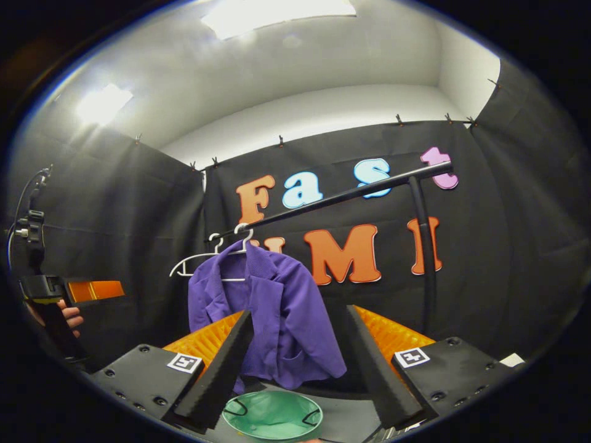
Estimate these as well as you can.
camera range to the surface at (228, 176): 1.505 metres
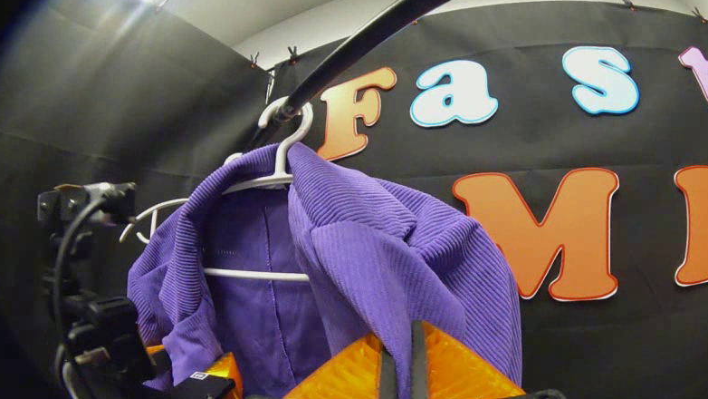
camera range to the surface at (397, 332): 0.112 metres
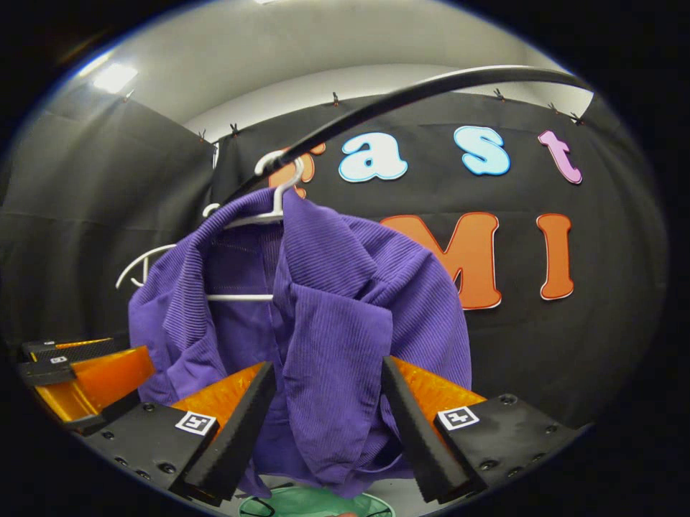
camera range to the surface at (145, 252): 0.638 metres
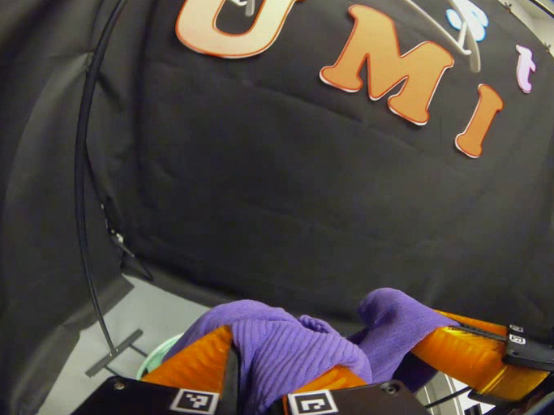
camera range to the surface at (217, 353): 0.091 metres
